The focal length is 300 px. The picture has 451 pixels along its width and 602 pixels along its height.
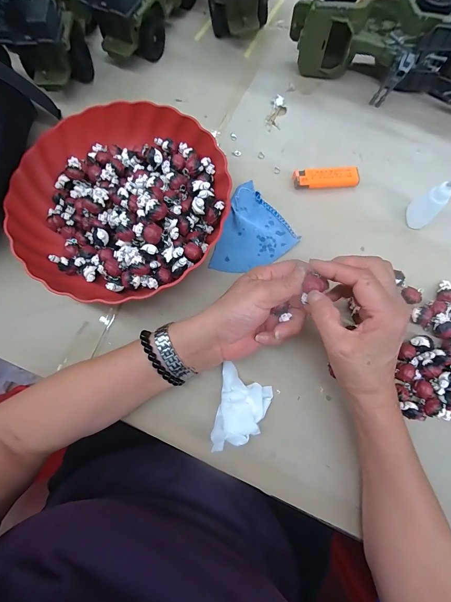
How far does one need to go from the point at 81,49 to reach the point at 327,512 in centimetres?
64.2

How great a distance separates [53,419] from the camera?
0.28 meters

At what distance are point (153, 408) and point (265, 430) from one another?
0.402 ft

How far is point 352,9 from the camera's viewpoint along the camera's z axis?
357mm

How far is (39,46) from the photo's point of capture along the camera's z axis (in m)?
0.37

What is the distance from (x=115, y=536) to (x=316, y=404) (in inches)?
8.50

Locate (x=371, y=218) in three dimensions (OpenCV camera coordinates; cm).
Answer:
(18.4, -10.2, 37.2)

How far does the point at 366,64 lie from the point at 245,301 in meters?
0.43

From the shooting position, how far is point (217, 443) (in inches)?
11.69

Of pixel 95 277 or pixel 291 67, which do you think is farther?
pixel 291 67

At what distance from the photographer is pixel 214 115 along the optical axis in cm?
41.6

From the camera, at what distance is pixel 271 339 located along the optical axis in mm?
293

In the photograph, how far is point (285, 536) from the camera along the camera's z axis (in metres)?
0.34

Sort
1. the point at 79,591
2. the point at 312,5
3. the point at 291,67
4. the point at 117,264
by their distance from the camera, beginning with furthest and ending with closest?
1. the point at 291,67
2. the point at 312,5
3. the point at 117,264
4. the point at 79,591

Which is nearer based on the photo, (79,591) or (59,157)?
(79,591)

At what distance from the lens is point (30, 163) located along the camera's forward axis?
35.9 centimetres

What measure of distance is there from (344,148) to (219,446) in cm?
40.4

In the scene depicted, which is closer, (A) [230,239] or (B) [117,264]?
(B) [117,264]

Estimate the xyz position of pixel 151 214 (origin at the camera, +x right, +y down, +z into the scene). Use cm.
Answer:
(-7.2, -8.4, 29.8)

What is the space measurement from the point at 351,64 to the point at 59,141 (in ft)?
1.36

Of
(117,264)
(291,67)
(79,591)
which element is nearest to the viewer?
(79,591)

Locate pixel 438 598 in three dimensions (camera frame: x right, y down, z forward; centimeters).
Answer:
(17.6, 24.6, 22.9)

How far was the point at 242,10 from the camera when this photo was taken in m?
0.42
